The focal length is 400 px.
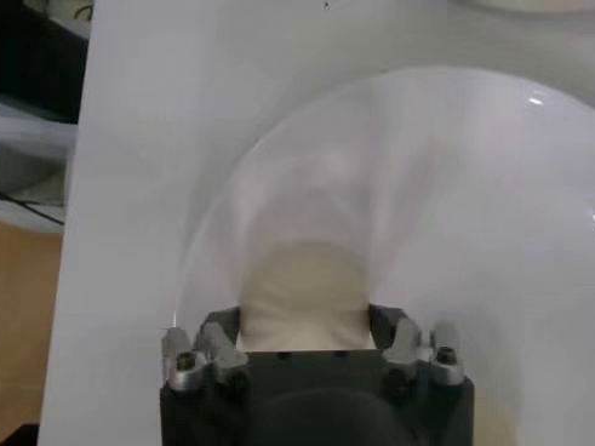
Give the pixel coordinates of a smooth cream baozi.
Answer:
(304, 297)

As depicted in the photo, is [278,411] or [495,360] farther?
[495,360]

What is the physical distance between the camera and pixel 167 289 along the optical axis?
0.835ft

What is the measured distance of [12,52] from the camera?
65.7 centimetres

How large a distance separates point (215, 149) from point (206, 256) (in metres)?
0.07

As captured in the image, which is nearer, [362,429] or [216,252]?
[362,429]

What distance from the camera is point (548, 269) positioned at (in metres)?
0.25

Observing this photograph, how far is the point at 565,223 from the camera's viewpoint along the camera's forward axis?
0.25 m

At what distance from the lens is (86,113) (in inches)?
10.53

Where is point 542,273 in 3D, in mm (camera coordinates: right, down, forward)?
(152, 31, 246)

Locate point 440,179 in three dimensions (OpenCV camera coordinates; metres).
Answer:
(0.089, -0.027, 0.251)

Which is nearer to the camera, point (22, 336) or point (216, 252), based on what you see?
point (216, 252)

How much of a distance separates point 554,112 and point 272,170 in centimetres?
17.2

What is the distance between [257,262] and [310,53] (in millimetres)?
144

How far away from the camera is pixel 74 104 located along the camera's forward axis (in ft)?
2.50

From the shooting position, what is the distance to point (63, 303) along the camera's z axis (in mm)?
255

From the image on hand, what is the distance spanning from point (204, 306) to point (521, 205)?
8.05 inches

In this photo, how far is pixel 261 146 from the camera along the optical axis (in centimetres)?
23.4
